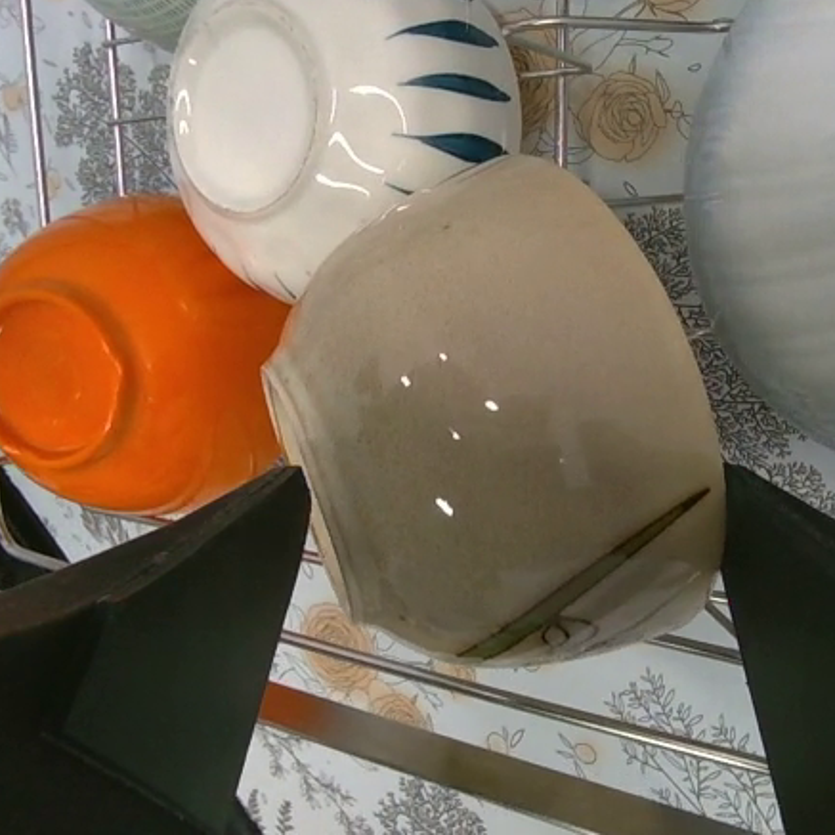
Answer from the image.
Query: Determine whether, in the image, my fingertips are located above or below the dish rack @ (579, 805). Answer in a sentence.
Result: In the image, the fingertips are above the dish rack @ (579, 805).
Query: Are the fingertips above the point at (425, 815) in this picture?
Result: Yes.
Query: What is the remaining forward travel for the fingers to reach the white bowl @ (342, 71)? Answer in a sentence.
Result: In the gripper's forward direction, the gap from the tips to the white bowl @ (342, 71) measures 9.4 cm.
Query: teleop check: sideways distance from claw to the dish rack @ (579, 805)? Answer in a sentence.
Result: The sideways correction needed to align the end effector with the dish rack @ (579, 805) is 1.5 cm to the right.
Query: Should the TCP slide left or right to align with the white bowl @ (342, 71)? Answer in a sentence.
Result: To line up with the white bowl @ (342, 71), the gripper must shift left.
